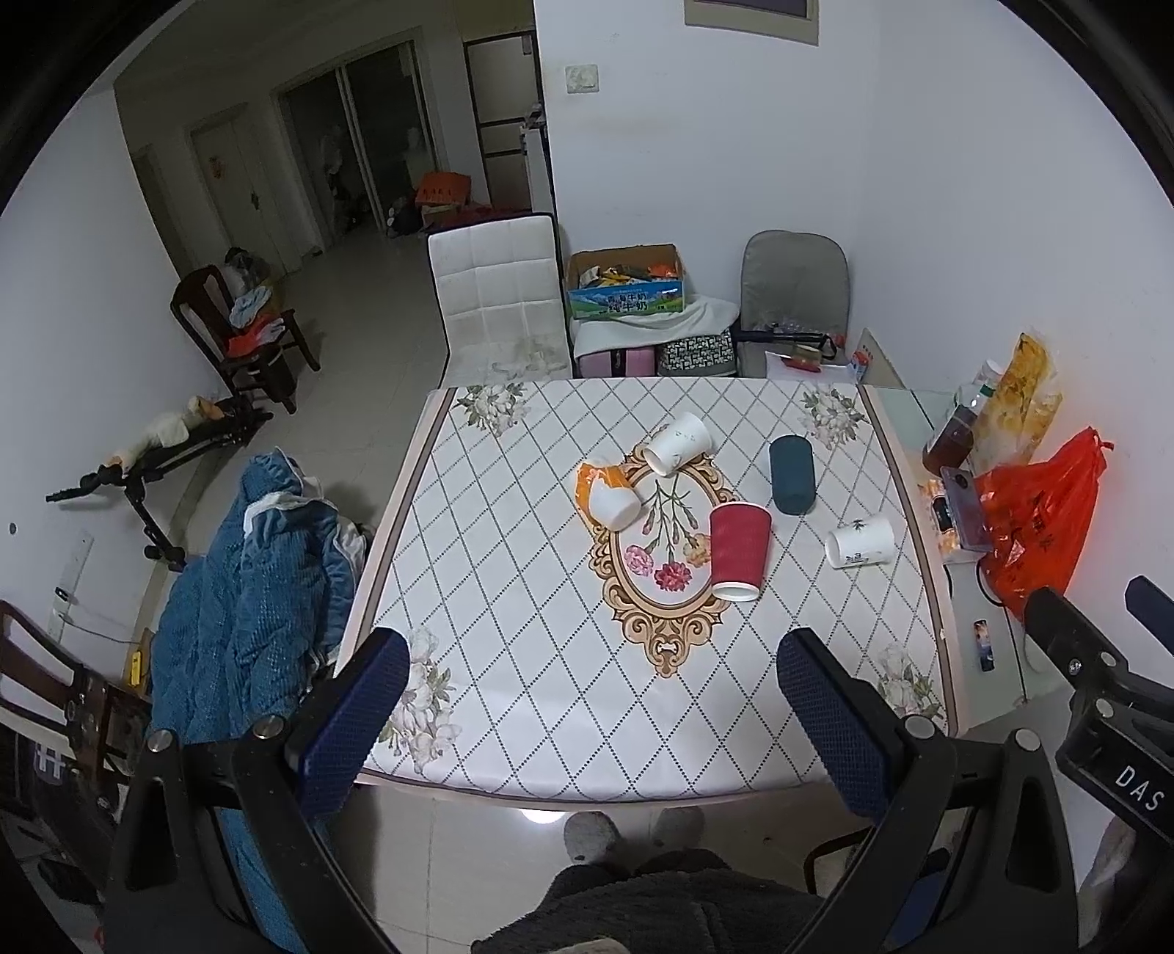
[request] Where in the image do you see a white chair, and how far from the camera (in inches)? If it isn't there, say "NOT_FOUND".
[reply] [500, 301], 62 inches
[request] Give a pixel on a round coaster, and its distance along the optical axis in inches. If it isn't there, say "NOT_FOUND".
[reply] NOT_FOUND
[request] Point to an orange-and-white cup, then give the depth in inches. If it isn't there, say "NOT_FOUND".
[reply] [608, 493], 31 inches
